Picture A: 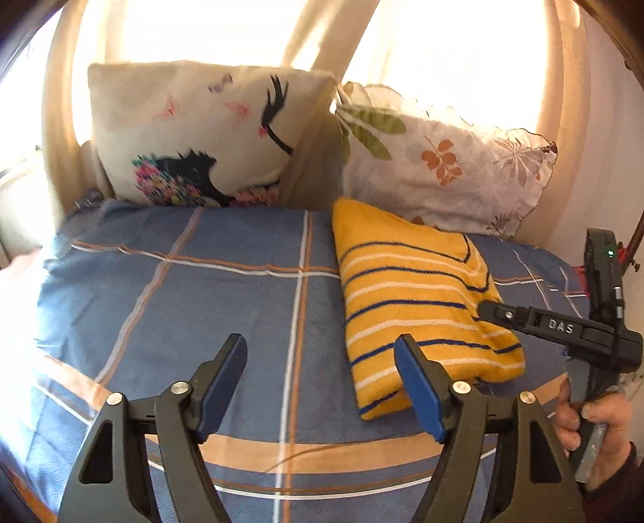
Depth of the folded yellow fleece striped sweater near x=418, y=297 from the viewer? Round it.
0.21 m
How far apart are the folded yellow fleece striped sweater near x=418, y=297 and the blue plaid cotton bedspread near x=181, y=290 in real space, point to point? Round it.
0.25 m
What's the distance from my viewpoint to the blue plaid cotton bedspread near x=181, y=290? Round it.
0.25 m
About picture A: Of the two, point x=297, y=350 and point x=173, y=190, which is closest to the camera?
Point x=297, y=350
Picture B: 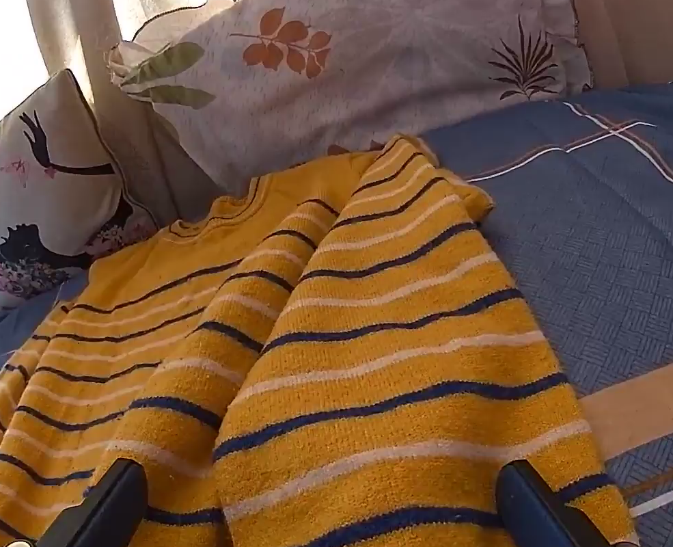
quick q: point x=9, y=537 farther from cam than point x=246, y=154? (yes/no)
No
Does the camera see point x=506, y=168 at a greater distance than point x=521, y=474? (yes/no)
Yes
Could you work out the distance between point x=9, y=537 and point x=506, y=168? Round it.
0.38 m
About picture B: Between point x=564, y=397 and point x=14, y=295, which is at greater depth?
Point x=14, y=295
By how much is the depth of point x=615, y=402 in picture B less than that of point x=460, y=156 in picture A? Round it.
0.22 m
